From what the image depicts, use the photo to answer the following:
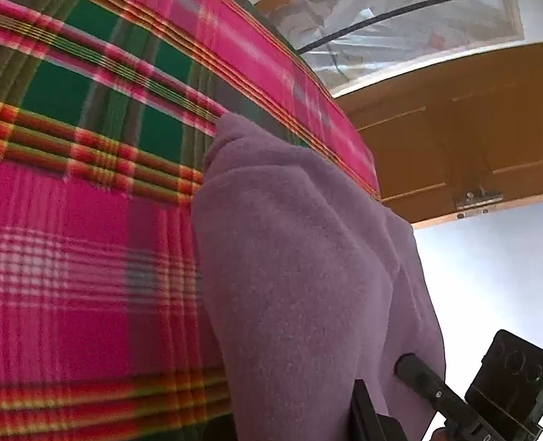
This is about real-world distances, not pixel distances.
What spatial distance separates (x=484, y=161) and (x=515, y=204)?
0.230 m

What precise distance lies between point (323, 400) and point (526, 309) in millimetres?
1395

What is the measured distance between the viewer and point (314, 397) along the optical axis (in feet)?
0.273

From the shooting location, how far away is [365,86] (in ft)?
5.861

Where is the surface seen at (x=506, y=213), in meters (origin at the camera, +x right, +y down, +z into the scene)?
(1.010, -0.085, 1.195)

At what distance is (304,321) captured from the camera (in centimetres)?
9.1

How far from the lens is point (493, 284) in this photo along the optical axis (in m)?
1.130

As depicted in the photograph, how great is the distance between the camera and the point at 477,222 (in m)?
1.254

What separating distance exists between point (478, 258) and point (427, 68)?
3.532 feet

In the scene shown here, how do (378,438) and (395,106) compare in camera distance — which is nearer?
(378,438)

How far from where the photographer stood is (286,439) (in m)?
0.077

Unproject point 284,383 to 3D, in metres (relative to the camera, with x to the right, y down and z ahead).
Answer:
(0.003, 0.044, 0.083)

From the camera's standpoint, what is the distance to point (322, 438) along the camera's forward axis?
3.12 inches

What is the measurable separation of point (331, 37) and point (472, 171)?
947 millimetres

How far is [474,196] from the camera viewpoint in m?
1.009

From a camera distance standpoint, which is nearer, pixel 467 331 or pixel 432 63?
pixel 467 331

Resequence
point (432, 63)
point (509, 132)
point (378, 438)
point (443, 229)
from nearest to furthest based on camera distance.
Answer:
point (378, 438), point (509, 132), point (443, 229), point (432, 63)
